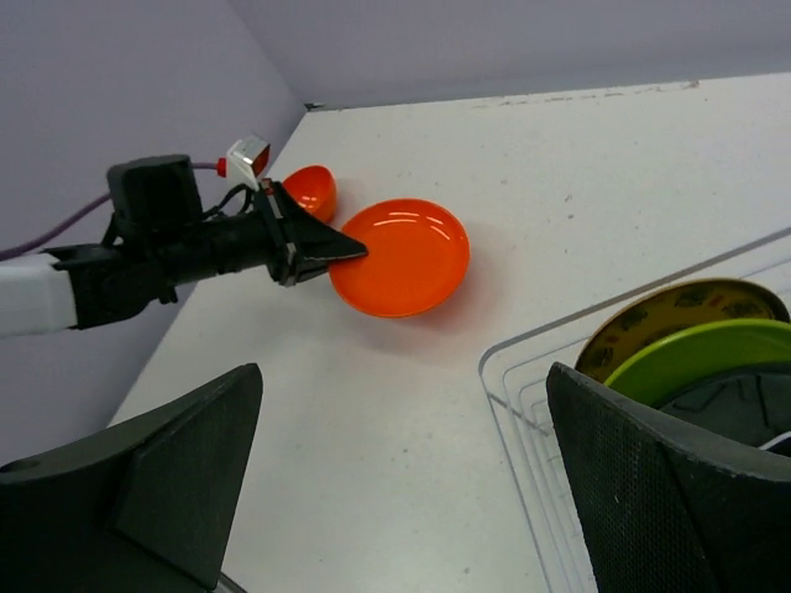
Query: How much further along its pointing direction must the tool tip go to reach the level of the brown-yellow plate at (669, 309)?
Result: ~12.6 centimetres.
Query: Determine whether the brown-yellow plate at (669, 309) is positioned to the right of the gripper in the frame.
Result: Yes.
